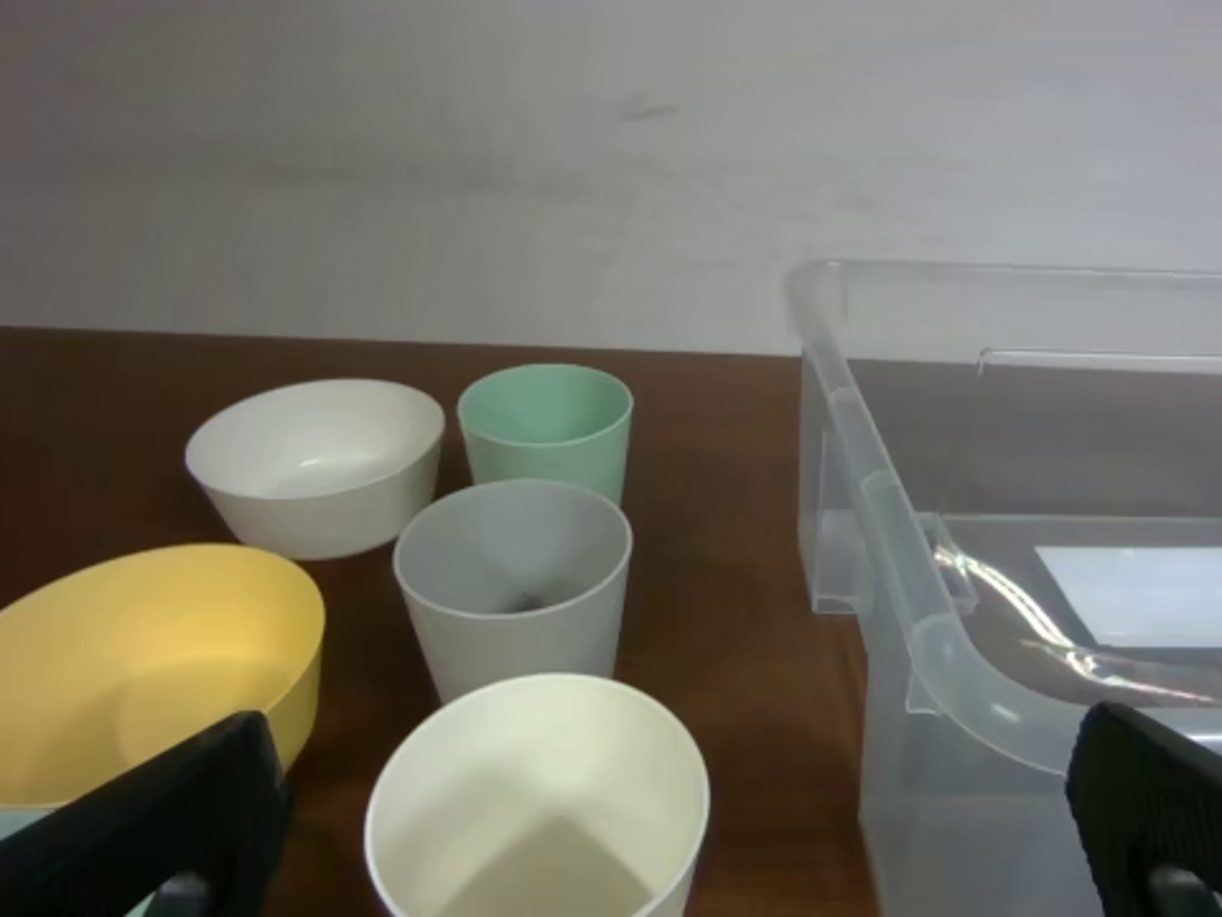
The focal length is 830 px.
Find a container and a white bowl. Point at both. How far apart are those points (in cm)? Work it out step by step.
Container: at (1151, 469), depth ≈ 42.5 cm
White bowl: at (314, 457), depth ≈ 45.1 cm
Gap across the image ≈ 44.5 cm
Depth gap = 45.1 - 42.5 = 2.6 cm
Straight-line distance = √(gap across the image² + depth gap²) = √(44.5² + 2.6²) = 44.6 cm
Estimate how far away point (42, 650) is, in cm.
29.4
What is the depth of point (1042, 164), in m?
0.562
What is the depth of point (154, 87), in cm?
55.7
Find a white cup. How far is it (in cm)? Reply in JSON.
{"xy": [540, 790], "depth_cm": 23.2}
